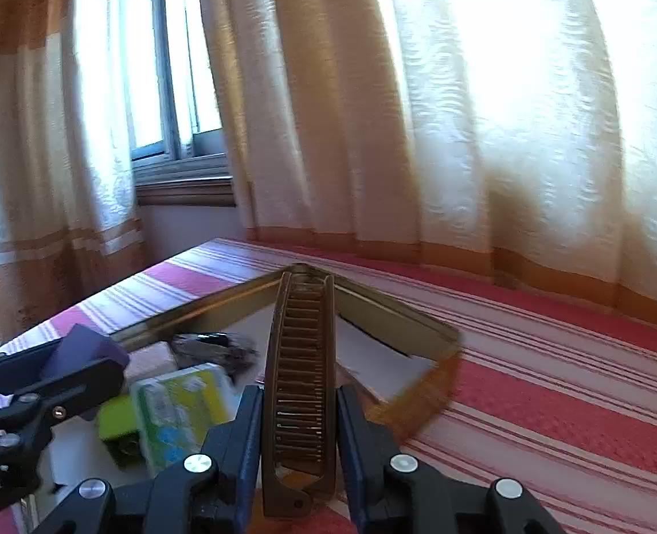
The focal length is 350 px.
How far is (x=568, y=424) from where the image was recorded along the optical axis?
19.5 cm

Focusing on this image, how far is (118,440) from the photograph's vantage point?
0.166 m

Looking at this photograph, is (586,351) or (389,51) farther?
(389,51)

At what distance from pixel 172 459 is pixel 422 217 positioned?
0.375 meters

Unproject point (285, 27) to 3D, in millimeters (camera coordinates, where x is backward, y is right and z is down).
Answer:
(-387, -48, -320)

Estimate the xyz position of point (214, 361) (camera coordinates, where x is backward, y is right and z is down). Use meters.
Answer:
(-0.239, -0.082, 0.068)

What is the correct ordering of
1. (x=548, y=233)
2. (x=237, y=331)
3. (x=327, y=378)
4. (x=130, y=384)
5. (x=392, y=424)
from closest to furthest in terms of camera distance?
(x=327, y=378)
(x=392, y=424)
(x=130, y=384)
(x=237, y=331)
(x=548, y=233)

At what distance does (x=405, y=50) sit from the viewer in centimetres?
32.8

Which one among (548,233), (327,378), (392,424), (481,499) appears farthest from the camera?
(548,233)

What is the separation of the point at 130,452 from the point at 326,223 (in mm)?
396

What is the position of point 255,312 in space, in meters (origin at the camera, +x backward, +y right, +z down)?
(-0.339, -0.072, 0.045)

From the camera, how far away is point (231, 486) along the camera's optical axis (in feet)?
0.220

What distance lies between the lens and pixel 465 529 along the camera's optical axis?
0.200 ft

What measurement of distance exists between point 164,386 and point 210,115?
0.830 metres

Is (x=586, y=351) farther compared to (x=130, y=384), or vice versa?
(x=586, y=351)

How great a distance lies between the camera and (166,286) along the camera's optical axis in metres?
0.461

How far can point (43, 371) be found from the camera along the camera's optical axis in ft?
0.415

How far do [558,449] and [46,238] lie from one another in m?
1.257

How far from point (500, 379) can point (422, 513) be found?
232 millimetres

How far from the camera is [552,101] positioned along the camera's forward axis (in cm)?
28.0

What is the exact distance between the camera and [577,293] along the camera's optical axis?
0.340m

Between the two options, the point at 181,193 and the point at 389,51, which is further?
the point at 181,193

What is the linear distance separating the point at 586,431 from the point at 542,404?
0.145 ft
